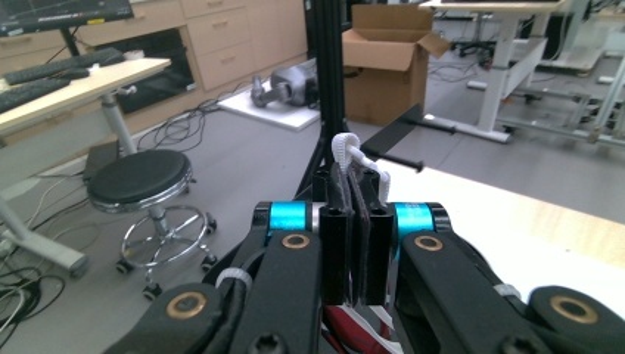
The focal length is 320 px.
Which of point (99,326) and point (156,257) is at the greater distance from the camera?
That's point (156,257).
Between point (279,80) and point (137,317), which is further from where the shot was taken?
Point (279,80), I'd say.
What is the depth value of point (585,233) (metres)?
Roughly 0.41 m.
Give the depth of point (535,98) relative to the camera. Answer in metres.
I'd say 2.19 m.
I'd like to know the distance between point (535,98) and point (585,233). Answer in metres.
Around 2.22 m, point to point.
